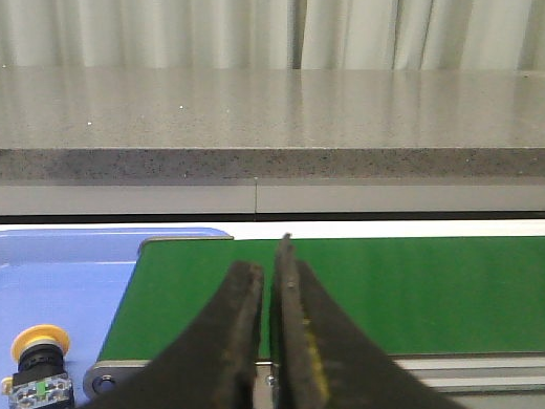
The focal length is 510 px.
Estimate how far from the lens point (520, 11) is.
44.2 in.
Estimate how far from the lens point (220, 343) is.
3.0 in.
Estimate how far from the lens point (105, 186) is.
24.0 in.
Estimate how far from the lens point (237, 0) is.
42.5 in.
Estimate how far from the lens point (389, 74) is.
43.5 in.
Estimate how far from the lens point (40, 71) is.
42.6 in.
